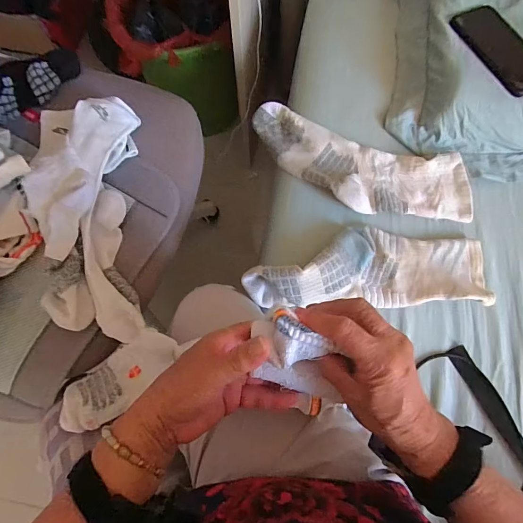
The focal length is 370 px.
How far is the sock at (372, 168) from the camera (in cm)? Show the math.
Edges: (256, 134), (472, 195)
Actual size ≈ 34.2 cm
Size in the image = √((472 − 256)² + (195 − 134)²) = 224 px
Depth = focal length × actual size / size in the image = 370 × 34.2 / 224 = 56.5 cm
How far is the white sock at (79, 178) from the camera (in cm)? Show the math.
Edges: (138, 117), (44, 255)
Actual size ≈ 24.0 cm
Size in the image = √((138 − 44)² + (255 − 117)²) = 167 px
Depth = focal length × actual size / size in the image = 370 × 24.0 / 167 = 53.2 cm
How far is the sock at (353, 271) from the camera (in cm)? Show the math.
Edges: (241, 276), (483, 276)
Actual size ≈ 33.1 cm
Size in the image = 483 − 241 = 242 px
Depth = focal length × actual size / size in the image = 370 × 33.1 / 242 = 50.6 cm
